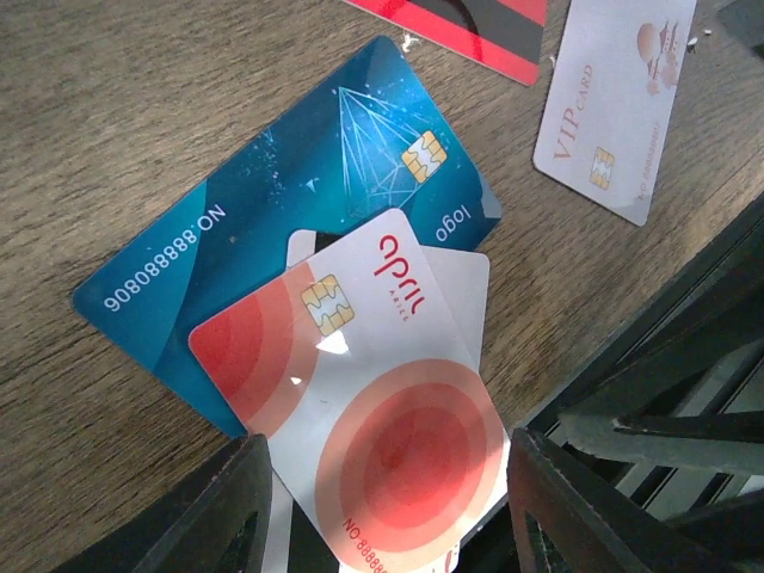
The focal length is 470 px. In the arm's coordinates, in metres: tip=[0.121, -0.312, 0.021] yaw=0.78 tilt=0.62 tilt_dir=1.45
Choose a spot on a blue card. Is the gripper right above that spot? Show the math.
Blue card: pixel (367, 146)
Where the gripper would land: (359, 438)
Error right in the picture ≈ 0.003 m
Error up in the picture ≈ 0.066 m
Picture right, in the arm's axes = (cos(yaw), sin(yaw)) = (cos(0.78), sin(0.78)) = (0.711, 0.703)
Picture up, in the arm's axes = (-sin(yaw), cos(yaw)) = (-0.703, 0.711)
Move = error right × picture right + error up × picture up = 0.003 × (0.711, 0.703) + 0.066 × (-0.703, 0.711) = (-0.044, 0.049) m
New position = tip + move = (0.121, -0.312) + (-0.044, 0.049) = (0.077, -0.263) m
Length of the move = √((-0.044)² + 0.049²) = 0.066 m
Lined up (within 0.02 m)? 0.066 ≥ 0.02, so no
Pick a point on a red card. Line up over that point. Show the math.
Red card: pixel (497, 32)
Where the gripper would land: (359, 438)
Error right in the picture ≈ 0.041 m
Error up in the picture ≈ 0.099 m
Picture right, in the arm's axes = (cos(yaw), sin(yaw)) = (cos(0.78), sin(0.78)) = (0.711, 0.703)
Picture up, in the arm's axes = (-sin(yaw), cos(yaw)) = (-0.703, 0.711)
Move = error right × picture right + error up × picture up = 0.041 × (0.711, 0.703) + 0.099 × (-0.703, 0.711) = (-0.040, 0.099) m
New position = tip + move = (0.121, -0.312) + (-0.040, 0.099) = (0.081, -0.213) m
Length of the move = √((-0.040)² + 0.099²) = 0.107 m
Lined up before the move (within 0.02 m)? 0.107 ≥ 0.02, so no
